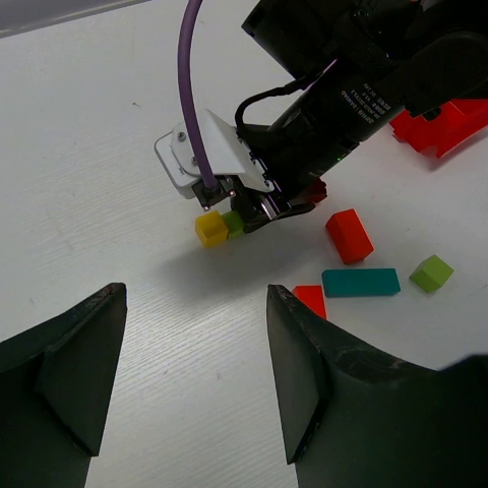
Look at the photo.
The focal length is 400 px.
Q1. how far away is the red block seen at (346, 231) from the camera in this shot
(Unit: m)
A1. 0.411 metres

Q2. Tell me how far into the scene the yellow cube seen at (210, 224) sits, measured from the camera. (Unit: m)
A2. 0.400 metres

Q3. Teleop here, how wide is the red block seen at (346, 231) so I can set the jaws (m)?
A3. 0.031 metres

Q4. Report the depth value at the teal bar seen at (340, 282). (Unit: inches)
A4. 15.8 inches

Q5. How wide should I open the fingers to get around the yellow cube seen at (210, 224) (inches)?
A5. 1.2 inches

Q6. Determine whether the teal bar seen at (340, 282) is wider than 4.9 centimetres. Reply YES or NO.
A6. NO

